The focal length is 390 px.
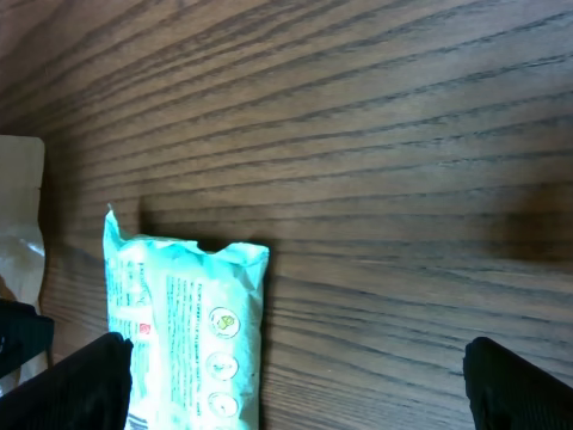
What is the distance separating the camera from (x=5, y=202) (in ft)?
0.722

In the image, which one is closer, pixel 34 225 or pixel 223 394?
pixel 223 394

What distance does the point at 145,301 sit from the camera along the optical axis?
166mm

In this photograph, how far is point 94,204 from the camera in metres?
0.208

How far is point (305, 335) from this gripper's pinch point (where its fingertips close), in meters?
0.065

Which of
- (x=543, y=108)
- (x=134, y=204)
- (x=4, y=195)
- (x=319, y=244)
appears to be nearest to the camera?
(x=543, y=108)

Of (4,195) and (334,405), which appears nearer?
(334,405)

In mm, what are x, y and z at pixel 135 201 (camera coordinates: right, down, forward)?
(-73, -7, 192)

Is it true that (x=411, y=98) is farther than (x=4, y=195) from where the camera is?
No

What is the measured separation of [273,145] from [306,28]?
4.2 cm

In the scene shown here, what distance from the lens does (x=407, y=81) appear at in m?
0.118

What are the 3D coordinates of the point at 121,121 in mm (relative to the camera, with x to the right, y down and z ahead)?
(-77, -44, 185)

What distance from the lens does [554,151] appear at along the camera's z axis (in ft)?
0.336

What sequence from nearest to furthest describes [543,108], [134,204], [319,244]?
[543,108] < [319,244] < [134,204]

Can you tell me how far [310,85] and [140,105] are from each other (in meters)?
0.086

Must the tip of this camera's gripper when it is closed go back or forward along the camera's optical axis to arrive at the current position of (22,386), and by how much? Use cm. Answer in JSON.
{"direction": "back", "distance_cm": 2.5}

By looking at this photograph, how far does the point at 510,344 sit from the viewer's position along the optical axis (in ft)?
0.389

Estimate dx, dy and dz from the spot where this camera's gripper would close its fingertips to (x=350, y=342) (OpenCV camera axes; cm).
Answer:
(1.9, 1.4, 5.3)

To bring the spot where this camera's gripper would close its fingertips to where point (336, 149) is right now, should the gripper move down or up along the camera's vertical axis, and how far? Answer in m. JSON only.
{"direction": "up", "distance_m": 0.057}

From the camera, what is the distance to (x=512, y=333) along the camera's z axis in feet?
0.386

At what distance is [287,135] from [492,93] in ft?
0.227

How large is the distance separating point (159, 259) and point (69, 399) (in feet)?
0.279

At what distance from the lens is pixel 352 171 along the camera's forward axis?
0.437 ft

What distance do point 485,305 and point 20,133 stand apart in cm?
25.2

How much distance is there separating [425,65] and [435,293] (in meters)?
0.073

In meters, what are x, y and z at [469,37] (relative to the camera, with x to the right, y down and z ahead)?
(0.053, -0.051, 0.107)

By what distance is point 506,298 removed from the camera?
11.6cm
